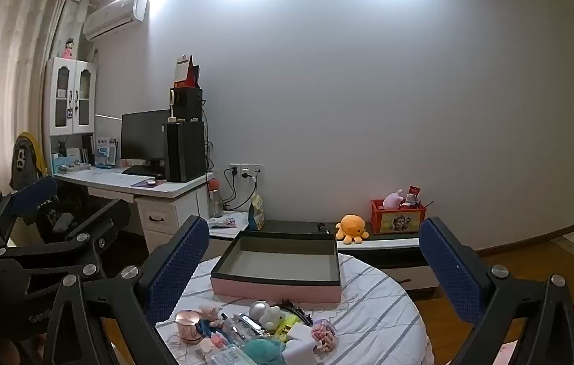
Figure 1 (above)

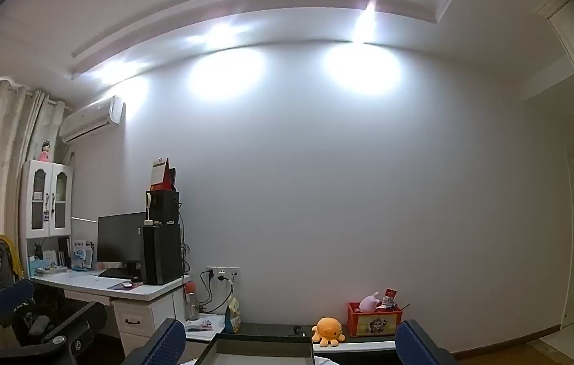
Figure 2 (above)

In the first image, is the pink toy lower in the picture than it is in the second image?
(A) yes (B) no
(B) no
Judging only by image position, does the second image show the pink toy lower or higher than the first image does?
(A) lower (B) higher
(A) lower
